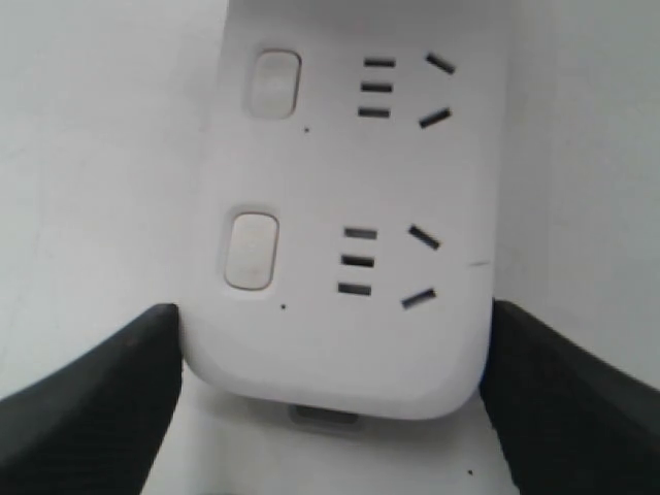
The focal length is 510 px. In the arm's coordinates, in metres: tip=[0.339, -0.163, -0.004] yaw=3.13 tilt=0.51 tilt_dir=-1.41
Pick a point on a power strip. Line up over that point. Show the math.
Power strip: pixel (351, 340)
Where the gripper would land: (335, 359)
Gap right in the image ≈ 0.005 m
Gap up in the image ≈ 0.005 m
Image right, in the arm's axes = (cos(yaw), sin(yaw)) = (cos(3.13), sin(3.13)) = (-1.000, 0.012)
Image up, in the arm's axes = (-sin(yaw), cos(yaw)) = (-0.012, -1.000)
Move = gap right × image right + gap up × image up = 0.005 × (-1.000, 0.012) + 0.005 × (-0.012, -1.000) = (-0.005, -0.005) m
Goal = tip + move = (0.339, -0.163) + (-0.005, -0.005) = (0.334, -0.168) m
Length of the move = √((-0.005)² + (-0.005)²) = 0.007 m
Lined up already (within 0.02 m)? 0.007 < 0.02, so yes
